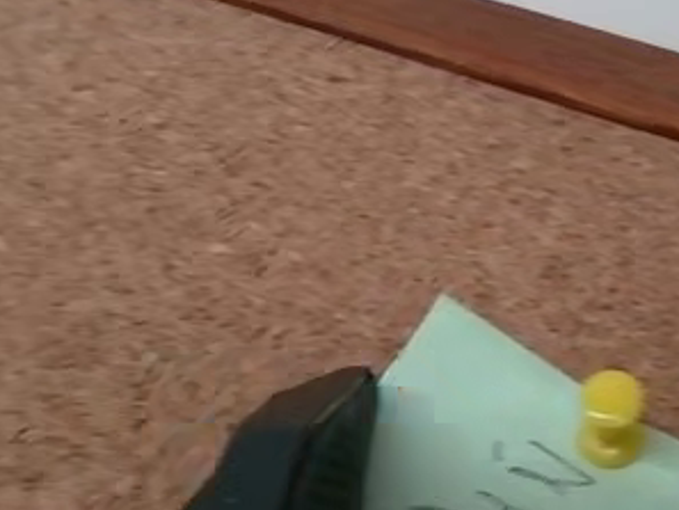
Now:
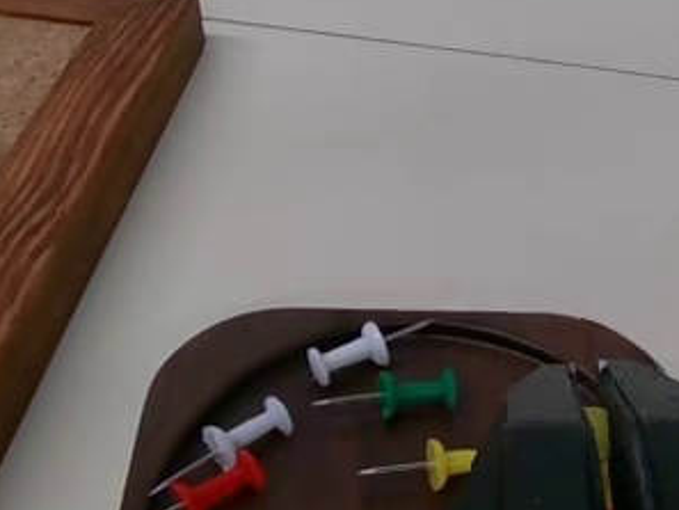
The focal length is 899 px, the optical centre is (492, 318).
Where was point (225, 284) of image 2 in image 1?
out of view
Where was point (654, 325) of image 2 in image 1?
out of view
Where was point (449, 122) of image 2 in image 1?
out of view
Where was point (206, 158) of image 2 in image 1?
out of view
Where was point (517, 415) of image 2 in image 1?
on the gripper
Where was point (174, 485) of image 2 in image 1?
out of view
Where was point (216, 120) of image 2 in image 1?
out of view
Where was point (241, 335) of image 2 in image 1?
out of view
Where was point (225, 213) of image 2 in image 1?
out of view
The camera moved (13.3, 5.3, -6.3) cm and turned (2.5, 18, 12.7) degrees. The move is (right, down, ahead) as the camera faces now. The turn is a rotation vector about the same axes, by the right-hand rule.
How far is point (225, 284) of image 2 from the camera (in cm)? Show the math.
Same point in image 1: out of view, so can't triangulate
Depth ≈ 17.3 cm
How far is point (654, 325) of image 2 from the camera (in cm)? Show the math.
Same point in image 1: out of view, so can't triangulate
Depth ≈ 18.2 cm
